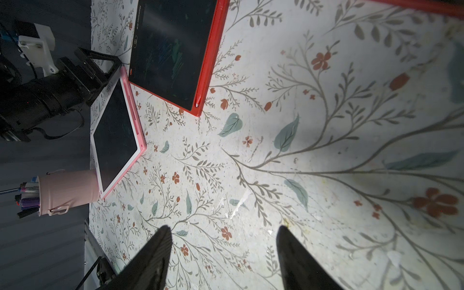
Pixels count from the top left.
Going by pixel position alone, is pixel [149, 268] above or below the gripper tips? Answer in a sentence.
Pixel [149, 268] appears below the gripper tips in the image.

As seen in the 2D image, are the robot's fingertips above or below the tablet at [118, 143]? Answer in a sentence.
In the 2D image, the robot's fingertips are below the tablet at [118, 143].

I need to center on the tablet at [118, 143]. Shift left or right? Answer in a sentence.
In the photo, the tablet at [118, 143] is found to the left of the gripper.

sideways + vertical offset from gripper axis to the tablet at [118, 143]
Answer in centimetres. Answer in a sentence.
To line the gripper up with the tablet at [118, 143] in its own frame, it should move 23.9cm to the left and 7.5cm down.

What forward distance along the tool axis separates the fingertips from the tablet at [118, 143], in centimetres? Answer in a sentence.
Counting only the direction the gripper points, the tablet at [118, 143] is ahead of the jaw tips by 25.8cm.

